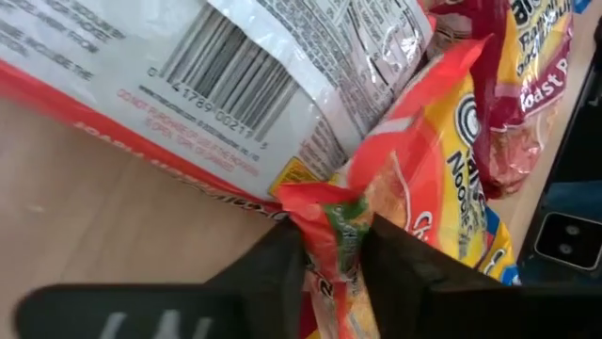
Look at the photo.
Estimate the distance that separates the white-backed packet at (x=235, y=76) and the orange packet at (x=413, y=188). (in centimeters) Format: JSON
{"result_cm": 6.9}

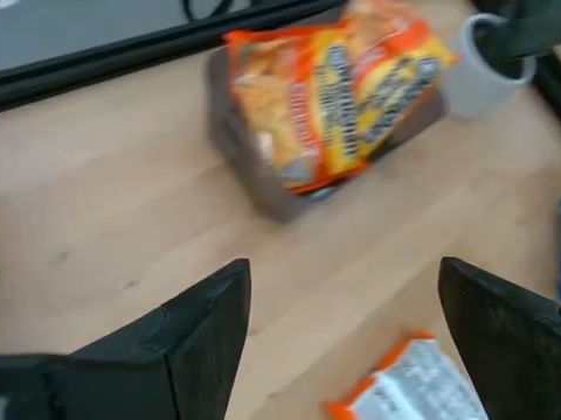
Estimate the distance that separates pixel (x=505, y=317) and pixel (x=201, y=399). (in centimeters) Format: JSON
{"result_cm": 6.1}

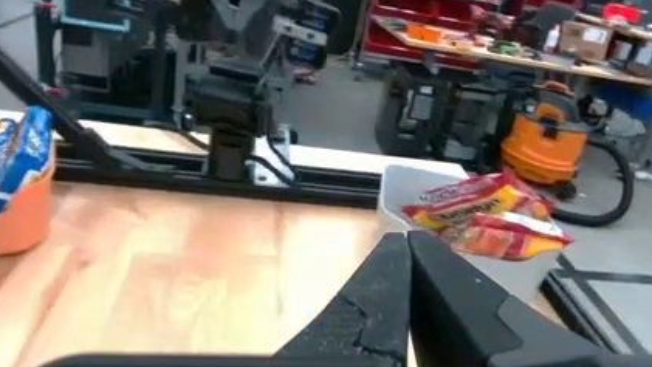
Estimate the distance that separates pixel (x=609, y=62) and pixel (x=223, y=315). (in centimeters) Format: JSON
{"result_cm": 368.3}

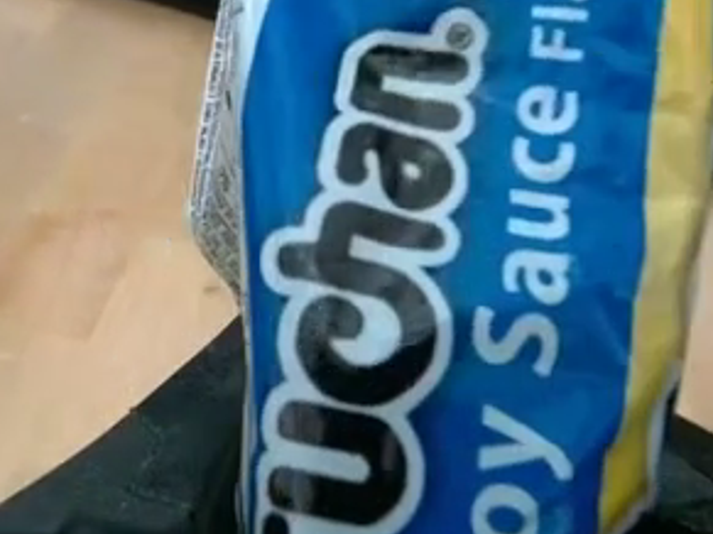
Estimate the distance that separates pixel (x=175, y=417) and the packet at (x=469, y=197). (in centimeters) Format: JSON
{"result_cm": 3.6}

